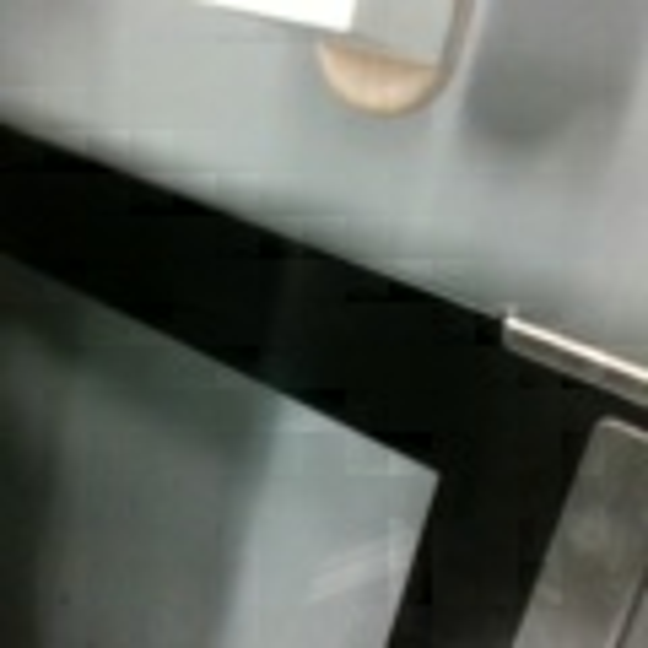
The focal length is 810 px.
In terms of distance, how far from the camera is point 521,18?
152 mm

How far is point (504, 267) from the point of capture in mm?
151

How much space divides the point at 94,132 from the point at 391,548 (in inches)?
4.45

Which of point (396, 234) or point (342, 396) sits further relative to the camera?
point (396, 234)

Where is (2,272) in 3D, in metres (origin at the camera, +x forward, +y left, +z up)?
(0.202, 0.085, 0.019)

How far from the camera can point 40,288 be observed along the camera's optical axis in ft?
0.654

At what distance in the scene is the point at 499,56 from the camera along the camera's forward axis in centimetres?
15.3

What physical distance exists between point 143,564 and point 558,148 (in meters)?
0.134

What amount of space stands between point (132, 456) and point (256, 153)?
0.078 meters

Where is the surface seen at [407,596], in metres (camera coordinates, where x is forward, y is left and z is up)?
(0.117, -0.008, -0.035)

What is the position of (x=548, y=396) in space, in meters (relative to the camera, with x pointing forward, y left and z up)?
(0.103, -0.025, -0.006)

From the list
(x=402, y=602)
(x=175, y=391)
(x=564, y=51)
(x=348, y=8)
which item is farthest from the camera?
(x=175, y=391)

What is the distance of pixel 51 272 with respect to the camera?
5.96 inches

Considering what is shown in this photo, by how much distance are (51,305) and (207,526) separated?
6.5 centimetres

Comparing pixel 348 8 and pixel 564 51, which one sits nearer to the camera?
pixel 348 8

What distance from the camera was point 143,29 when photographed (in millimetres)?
183

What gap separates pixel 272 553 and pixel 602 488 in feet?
0.326

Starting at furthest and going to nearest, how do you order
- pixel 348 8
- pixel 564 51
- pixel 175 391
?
pixel 175 391 → pixel 564 51 → pixel 348 8

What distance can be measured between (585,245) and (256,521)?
0.093 meters

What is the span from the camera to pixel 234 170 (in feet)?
0.566

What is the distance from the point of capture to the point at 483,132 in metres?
0.154

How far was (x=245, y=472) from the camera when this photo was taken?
0.183 metres

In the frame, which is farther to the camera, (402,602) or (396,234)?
(396,234)
